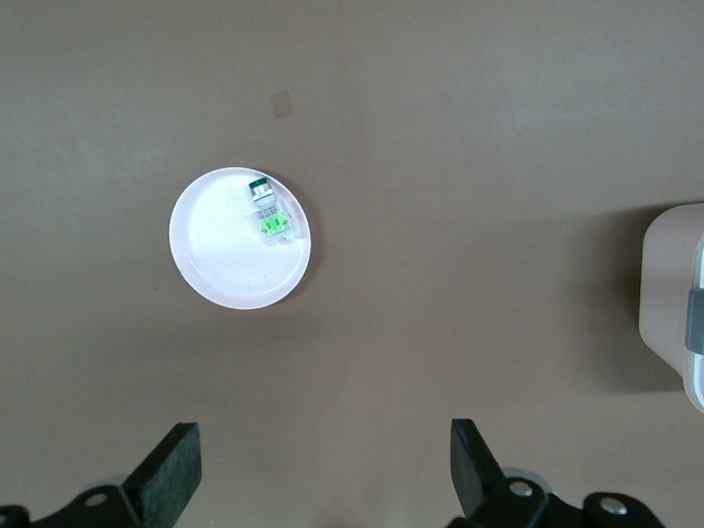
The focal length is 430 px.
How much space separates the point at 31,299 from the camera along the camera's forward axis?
602 millimetres

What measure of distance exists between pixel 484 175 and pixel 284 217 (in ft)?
0.83

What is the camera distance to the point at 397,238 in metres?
0.56

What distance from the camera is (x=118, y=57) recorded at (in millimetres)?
521

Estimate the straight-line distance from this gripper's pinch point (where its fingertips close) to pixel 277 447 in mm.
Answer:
527

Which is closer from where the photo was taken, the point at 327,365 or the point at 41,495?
the point at 327,365

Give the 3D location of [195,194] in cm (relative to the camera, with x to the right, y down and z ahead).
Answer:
(-20.6, -9.6, 54.6)

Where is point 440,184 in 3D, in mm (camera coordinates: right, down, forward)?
(107, -106, 537)

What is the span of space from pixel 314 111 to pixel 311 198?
0.11 metres

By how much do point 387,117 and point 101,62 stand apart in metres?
0.36

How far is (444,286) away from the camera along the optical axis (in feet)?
1.86

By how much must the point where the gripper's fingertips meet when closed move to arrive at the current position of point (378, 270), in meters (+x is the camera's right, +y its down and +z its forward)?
(0.041, -0.061, 0.402)

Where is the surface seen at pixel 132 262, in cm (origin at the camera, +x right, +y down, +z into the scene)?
(-30.6, -0.9, 58.1)

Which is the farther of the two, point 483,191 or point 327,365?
point 327,365

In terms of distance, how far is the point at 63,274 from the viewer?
591mm

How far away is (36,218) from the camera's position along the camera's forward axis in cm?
57.4

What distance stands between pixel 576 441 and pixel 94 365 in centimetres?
71.2

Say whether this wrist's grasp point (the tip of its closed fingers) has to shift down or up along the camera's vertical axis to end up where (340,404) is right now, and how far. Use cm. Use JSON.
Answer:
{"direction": "down", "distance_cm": 13.4}

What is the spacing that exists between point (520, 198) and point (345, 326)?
0.926 feet

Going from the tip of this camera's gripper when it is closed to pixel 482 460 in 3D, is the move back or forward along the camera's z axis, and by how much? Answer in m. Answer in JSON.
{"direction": "back", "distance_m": 0.044}

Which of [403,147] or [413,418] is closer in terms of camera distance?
[403,147]

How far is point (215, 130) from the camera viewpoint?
0.54 m

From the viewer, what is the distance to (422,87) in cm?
51.1

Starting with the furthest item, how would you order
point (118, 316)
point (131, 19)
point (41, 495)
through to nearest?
point (41, 495) → point (118, 316) → point (131, 19)

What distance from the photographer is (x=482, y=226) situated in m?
0.55

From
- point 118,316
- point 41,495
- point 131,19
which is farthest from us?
point 41,495

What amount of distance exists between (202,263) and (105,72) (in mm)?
265
